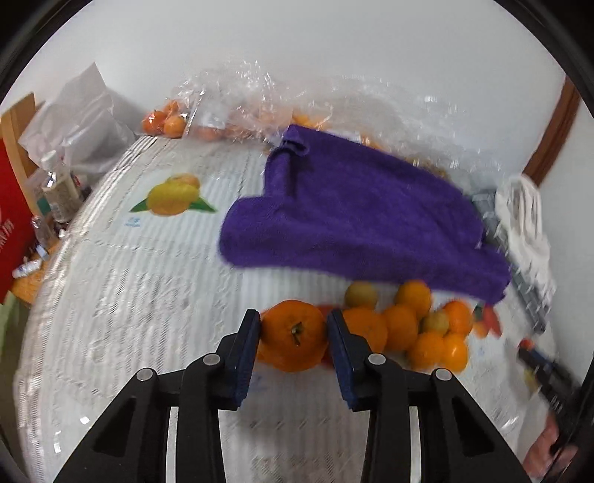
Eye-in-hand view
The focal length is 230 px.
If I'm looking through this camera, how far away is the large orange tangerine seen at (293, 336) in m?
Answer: Around 0.109 metres.
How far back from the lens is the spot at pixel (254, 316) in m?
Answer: Around 0.110 metres.
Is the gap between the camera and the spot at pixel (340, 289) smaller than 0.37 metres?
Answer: Yes.
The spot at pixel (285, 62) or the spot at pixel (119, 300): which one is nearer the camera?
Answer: The spot at pixel (119, 300).
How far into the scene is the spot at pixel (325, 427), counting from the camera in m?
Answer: Around 0.117 metres.
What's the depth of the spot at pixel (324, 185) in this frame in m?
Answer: Around 0.258 metres.
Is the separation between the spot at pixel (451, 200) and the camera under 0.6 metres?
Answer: Yes.
